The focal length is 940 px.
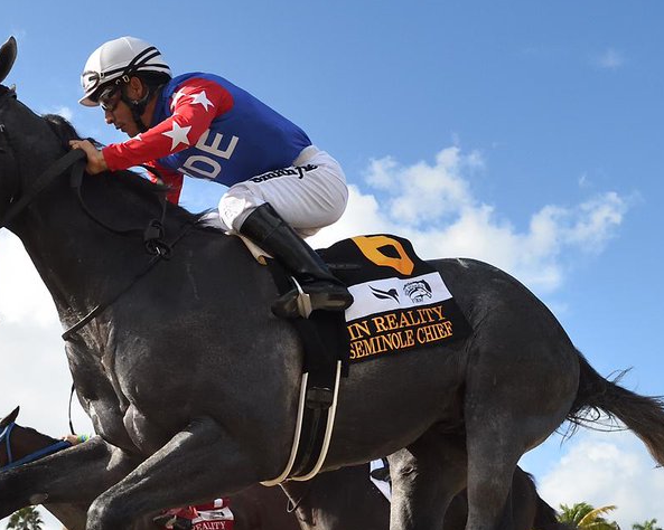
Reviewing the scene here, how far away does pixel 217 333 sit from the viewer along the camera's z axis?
150 inches

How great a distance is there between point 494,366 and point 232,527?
5149 mm

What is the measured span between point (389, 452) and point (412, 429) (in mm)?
149

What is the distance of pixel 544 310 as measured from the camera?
16.0ft

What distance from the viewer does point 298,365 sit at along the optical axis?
3.95 metres

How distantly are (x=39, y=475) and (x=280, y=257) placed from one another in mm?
1621

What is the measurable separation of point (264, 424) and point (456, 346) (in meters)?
1.11

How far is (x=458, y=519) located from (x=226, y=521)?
216 centimetres

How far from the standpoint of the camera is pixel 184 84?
13.9 ft

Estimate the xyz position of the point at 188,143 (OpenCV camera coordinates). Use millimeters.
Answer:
(-621, -525, 4047)

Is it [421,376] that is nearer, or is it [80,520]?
[421,376]

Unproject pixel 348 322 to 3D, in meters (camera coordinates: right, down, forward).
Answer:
(0.07, 0.25, 4.14)

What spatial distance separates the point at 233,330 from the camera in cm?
384

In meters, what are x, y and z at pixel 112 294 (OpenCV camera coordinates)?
(-0.94, 0.13, 3.95)

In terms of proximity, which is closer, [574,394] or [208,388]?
[208,388]

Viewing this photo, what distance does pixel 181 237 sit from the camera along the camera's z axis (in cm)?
417

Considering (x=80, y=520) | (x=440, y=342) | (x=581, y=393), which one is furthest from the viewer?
(x=80, y=520)

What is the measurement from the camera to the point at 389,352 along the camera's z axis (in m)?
4.20

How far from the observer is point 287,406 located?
3840 mm

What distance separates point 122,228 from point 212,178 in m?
0.63

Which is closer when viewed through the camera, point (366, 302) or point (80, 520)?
point (366, 302)

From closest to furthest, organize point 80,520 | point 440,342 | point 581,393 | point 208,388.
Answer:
point 208,388 → point 440,342 → point 581,393 → point 80,520

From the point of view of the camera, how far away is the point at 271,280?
4.10m
